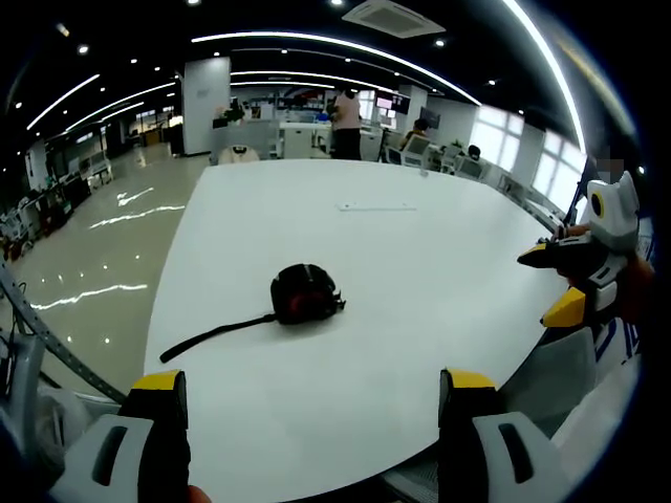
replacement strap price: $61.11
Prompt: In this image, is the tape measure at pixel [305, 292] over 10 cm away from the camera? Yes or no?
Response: Yes.

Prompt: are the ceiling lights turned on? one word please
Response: yes

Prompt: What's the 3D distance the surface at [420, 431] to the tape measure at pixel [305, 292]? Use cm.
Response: 24.0 cm.

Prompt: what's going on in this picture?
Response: it's a wide fisheye view of a white table in an open office, with a small dark rounded object with a strap on it and gripper jaws at the bottom edge.

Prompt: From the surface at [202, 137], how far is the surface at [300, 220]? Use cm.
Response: 531.7 cm.

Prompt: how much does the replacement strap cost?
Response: the replacement strap costs $61.11.

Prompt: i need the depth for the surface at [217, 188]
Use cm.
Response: 68.5 cm.

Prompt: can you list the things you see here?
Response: there's a white table, a dark rounded object with a black strap, grippers with yellow tips, office chairs, people, windows and ceiling lights.

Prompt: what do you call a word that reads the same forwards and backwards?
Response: a palindrome

